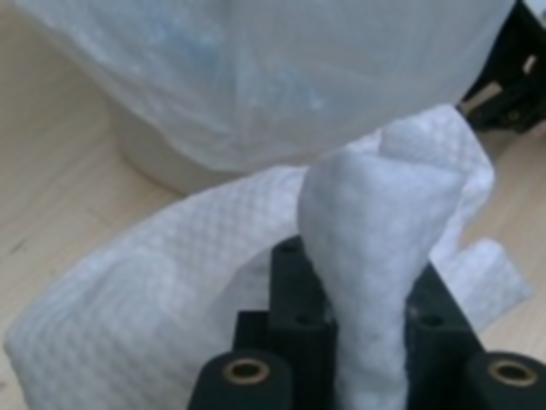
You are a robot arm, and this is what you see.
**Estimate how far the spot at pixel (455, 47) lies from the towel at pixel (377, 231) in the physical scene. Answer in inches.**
About 6.3 in, straight-line.

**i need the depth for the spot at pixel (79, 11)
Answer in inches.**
Roughly 8.4 in from the viewpoint.

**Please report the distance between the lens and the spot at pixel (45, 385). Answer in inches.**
About 5.0 in.

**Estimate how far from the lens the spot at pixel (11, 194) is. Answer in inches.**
Looks like 13.5 in.

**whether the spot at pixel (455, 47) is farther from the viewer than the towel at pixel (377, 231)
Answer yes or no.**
Yes.

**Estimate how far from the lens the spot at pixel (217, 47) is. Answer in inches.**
That's 8.5 in.

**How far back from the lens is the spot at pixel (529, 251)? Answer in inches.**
The depth is 14.1 in.

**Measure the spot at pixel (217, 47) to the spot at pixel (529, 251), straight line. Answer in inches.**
Around 9.8 in.

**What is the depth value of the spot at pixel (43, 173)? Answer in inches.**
13.9 in, roughly.

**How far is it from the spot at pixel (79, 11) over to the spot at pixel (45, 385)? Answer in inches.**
Roughly 5.6 in.

